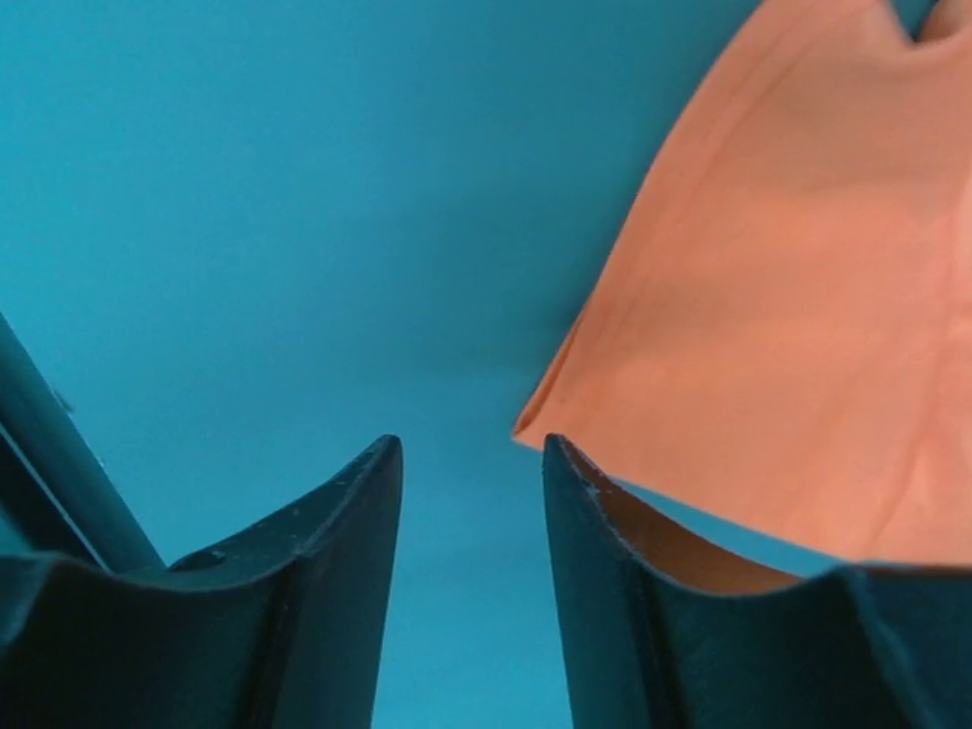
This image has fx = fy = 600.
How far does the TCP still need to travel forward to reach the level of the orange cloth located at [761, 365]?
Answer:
That'd be 3.9 centimetres.
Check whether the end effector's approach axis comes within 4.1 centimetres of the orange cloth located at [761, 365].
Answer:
No
